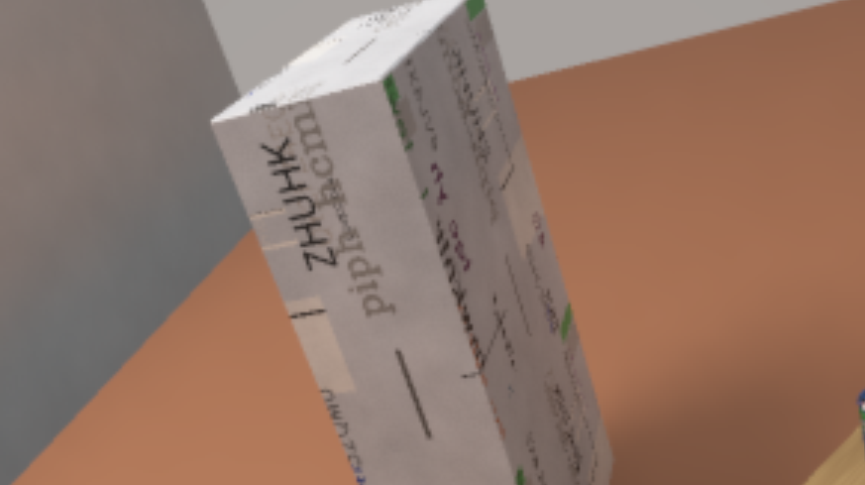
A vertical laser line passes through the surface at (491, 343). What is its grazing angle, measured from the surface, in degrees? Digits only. 0
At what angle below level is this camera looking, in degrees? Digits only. 19
